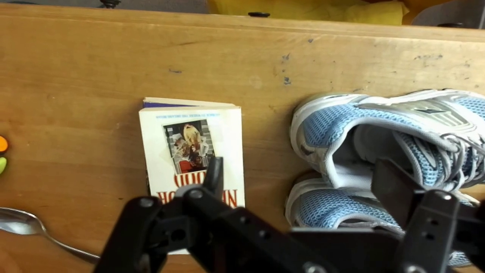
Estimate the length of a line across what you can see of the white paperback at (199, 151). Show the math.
Actual span ~ 10.4 cm
Edge pixels: (145, 154), (241, 150)
Span in pixels = sqrt((241 - 145)**2 + (154 - 150)**2) = 96 px
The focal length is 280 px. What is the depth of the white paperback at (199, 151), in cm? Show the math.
Distance from the camera = focal length * actual span / span in pixels = 280 * 10.4 / 96 = 30.3 cm
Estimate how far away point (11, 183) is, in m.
0.370
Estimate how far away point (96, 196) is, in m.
0.374
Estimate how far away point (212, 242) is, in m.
0.101
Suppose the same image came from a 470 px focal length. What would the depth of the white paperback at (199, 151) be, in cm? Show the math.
Distance from the camera = focal length * actual span / span in pixels = 470 * 10.4 / 96 = 50.9 cm
